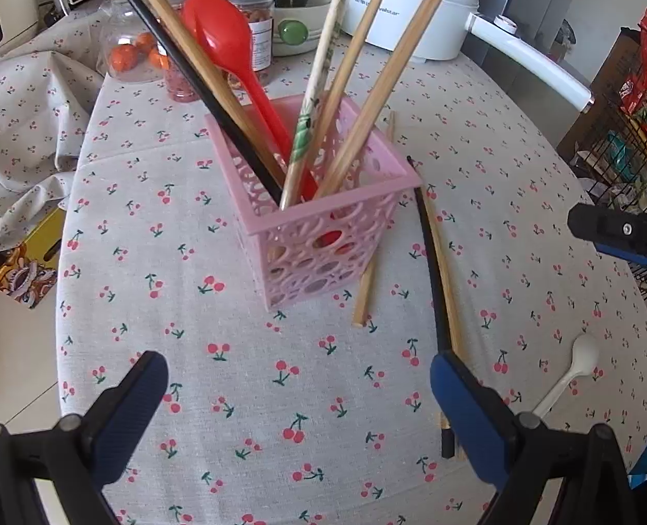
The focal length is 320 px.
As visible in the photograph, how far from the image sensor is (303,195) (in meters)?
0.166

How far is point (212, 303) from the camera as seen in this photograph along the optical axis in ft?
0.633

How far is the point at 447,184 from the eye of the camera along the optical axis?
27.1cm

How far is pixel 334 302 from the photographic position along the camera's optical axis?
20.5cm

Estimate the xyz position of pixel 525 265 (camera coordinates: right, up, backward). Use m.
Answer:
(0.180, -0.002, -0.241)

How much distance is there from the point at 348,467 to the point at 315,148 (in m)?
0.180

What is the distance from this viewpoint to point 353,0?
32.3 centimetres

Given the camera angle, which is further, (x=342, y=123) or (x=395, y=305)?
(x=395, y=305)

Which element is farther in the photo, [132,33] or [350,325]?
[132,33]

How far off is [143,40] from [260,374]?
1.255 feet

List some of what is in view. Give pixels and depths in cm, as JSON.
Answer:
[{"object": "cherry-print tabletop", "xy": [260, 406], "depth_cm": 16.8}, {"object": "black chopstick", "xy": [188, 72], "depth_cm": 11.4}, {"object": "pink perforated utensil holder", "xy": [314, 206], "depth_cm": 11.5}, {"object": "red plastic spoon", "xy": [229, 46], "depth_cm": 11.0}]

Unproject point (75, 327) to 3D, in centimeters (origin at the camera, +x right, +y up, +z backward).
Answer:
(-17.0, -4.5, -16.6)

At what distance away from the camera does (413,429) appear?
17.1 centimetres

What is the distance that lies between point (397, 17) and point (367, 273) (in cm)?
35.4

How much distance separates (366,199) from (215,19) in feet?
0.342

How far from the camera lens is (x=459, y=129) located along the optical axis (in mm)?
320

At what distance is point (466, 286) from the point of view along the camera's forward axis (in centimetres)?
22.3
